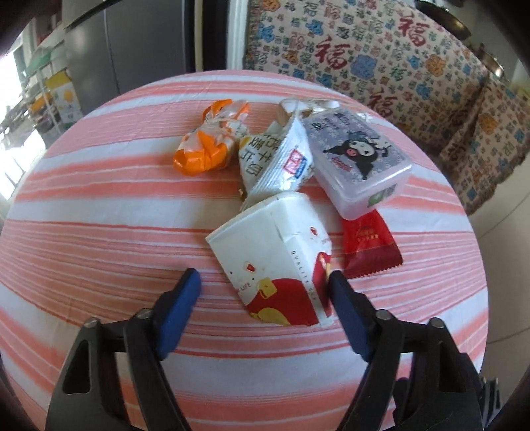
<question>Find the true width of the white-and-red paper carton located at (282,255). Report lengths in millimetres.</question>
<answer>The white-and-red paper carton located at (282,255): about 62 mm.</answer>
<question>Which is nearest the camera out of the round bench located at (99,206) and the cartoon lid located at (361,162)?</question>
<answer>It's the cartoon lid.</answer>
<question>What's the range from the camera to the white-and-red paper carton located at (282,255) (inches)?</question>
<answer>Around 4.0 in.</answer>
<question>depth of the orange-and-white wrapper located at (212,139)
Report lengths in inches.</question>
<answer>Somewhere near 5.2 in.</answer>
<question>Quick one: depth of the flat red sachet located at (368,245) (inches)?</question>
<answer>I'd say 4.7 in.</answer>
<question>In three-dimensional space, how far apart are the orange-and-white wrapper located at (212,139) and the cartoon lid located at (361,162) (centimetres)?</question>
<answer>Looks like 10.0 cm.</answer>
